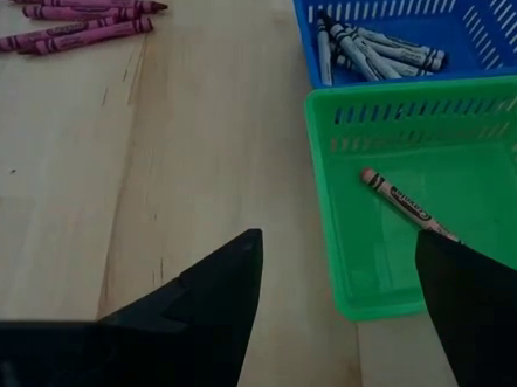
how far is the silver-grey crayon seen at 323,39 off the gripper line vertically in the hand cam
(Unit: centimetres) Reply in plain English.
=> In the wrist camera image, the vertical offset of the silver-grey crayon seen at 323,39 from the gripper's pointing line is 6.0 cm up.
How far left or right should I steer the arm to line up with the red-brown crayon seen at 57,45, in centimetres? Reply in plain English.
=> The lateral shift required before the jaws line up with the red-brown crayon seen at 57,45 is 18.7 cm to the left.
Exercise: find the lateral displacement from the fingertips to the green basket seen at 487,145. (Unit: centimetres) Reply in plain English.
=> Relative to the jaws, the side-to-side position of the green basket is 10.7 cm to the right.
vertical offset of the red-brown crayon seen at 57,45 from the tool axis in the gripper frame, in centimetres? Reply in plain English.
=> The up/down offset of the red-brown crayon seen at 57,45 from the tool axis, in the gripper frame, is 5.7 cm up.
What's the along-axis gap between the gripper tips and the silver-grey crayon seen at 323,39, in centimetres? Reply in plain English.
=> The approach depth from the fingertips to the silver-grey crayon seen at 323,39 is about 18.6 cm.
